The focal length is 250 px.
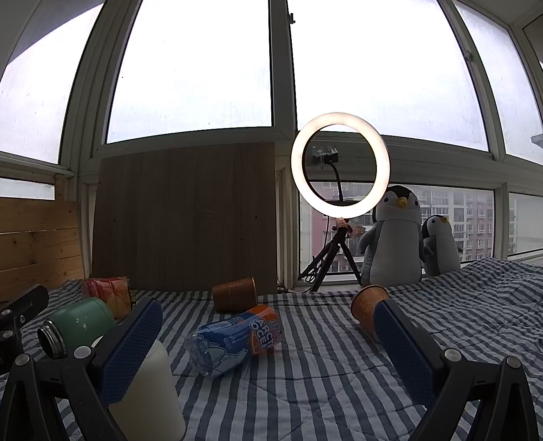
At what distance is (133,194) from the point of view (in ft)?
2.127

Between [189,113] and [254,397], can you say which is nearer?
[254,397]

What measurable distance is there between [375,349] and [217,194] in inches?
20.12

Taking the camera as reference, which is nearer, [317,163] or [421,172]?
[317,163]

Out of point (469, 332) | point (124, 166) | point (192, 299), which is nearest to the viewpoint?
point (469, 332)

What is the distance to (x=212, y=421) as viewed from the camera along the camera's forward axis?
181 mm

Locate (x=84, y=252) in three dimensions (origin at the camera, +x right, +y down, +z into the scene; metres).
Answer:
(-0.654, 0.108, 0.701)

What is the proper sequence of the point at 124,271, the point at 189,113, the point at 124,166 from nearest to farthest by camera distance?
the point at 124,271
the point at 124,166
the point at 189,113

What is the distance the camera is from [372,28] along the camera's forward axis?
29.11 inches

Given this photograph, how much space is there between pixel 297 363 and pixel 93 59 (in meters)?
1.178

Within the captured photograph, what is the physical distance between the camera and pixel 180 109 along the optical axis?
723 mm

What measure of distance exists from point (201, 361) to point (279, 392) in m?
0.098

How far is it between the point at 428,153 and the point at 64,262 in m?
1.224

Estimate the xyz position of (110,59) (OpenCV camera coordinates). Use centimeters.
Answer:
(-63.0, -64.8, 69.6)

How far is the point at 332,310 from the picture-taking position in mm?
486

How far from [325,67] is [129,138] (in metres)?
0.707

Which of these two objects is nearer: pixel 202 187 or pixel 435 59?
pixel 202 187

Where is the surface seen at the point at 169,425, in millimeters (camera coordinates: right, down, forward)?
(-84, 170, 145)

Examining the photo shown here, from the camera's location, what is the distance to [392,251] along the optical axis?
62.3 cm

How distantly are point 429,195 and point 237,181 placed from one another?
0.641 m

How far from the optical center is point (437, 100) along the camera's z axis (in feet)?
2.465

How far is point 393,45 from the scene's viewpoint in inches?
29.23

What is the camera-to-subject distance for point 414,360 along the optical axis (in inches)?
2.54
